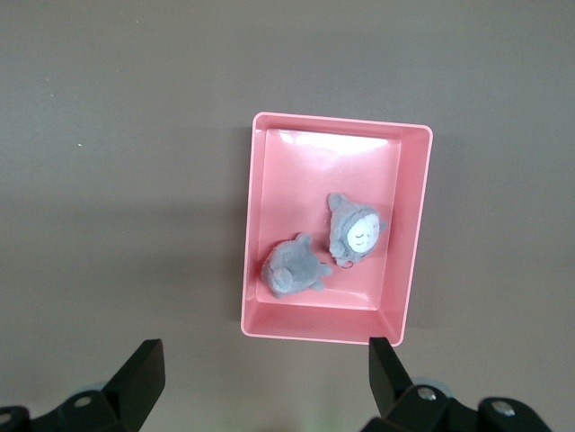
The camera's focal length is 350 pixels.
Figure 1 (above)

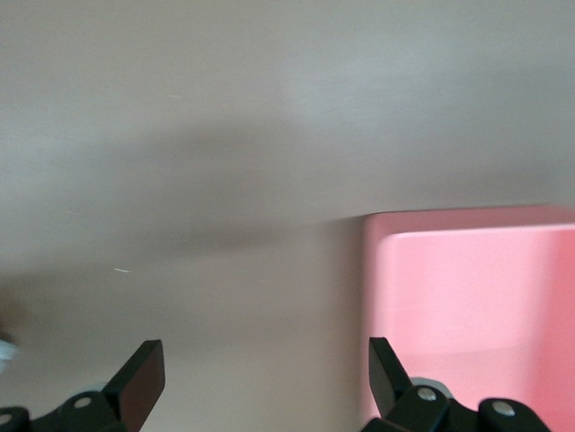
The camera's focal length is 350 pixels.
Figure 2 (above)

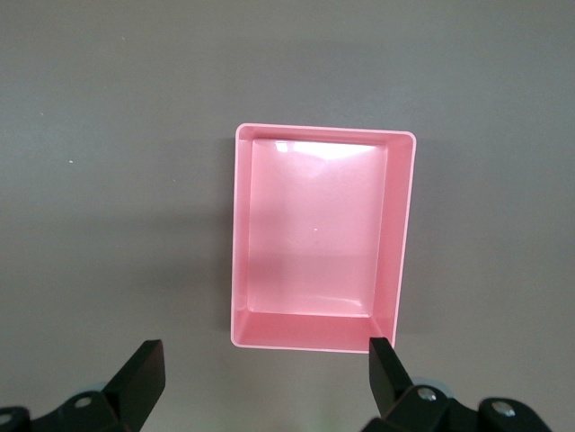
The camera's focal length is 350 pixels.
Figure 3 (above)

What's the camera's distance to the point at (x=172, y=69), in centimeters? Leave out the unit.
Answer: 54.0
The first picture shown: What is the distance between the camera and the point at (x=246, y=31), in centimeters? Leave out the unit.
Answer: 52.8
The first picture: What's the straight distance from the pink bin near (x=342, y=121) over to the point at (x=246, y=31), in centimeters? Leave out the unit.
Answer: 21.9
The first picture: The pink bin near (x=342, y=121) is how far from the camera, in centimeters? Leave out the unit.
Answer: 45.9
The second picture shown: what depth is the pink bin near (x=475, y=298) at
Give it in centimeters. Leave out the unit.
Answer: 43.3
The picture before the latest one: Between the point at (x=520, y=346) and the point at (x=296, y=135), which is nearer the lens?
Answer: point at (x=296, y=135)
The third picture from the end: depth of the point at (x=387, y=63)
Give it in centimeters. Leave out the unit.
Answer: 53.4
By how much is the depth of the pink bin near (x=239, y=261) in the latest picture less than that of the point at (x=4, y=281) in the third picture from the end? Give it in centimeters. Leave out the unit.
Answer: 8.1
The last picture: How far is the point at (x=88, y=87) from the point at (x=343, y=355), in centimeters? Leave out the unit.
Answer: 61.5
